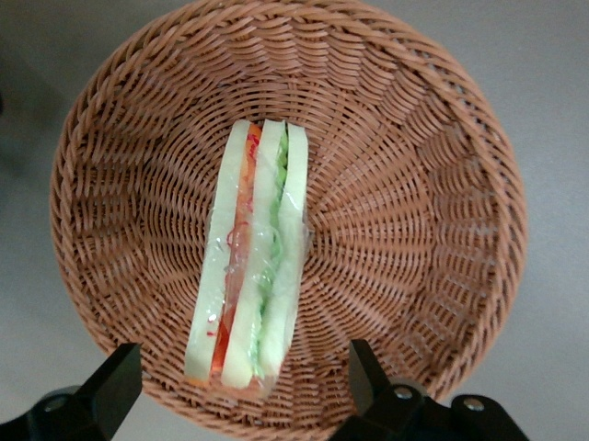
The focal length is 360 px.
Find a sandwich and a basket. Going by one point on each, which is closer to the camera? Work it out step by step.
Sandwich: at (253, 265), depth ≈ 18.2 cm
Basket: at (433, 184), depth ≈ 23.6 cm
Comparison: 18.2 < 23.6
Closer: sandwich
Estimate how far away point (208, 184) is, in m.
0.256
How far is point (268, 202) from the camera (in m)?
0.196
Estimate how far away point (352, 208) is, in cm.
24.8
